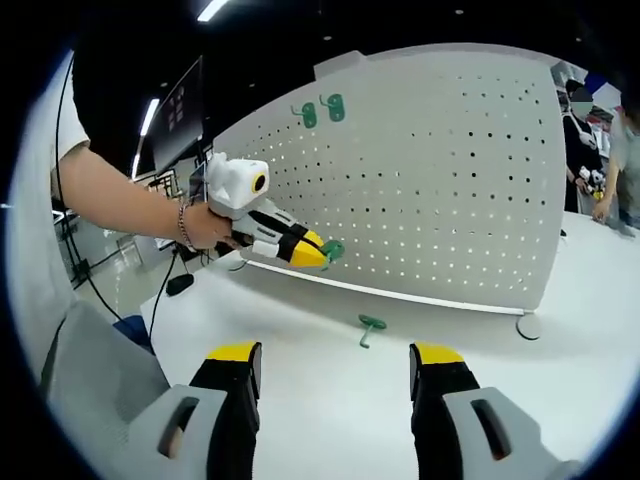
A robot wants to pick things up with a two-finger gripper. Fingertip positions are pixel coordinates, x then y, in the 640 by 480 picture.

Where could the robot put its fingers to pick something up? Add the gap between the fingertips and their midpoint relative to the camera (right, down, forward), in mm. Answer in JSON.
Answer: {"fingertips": [[370, 339], [372, 311]], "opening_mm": 60, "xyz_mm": [59, 117, 296]}

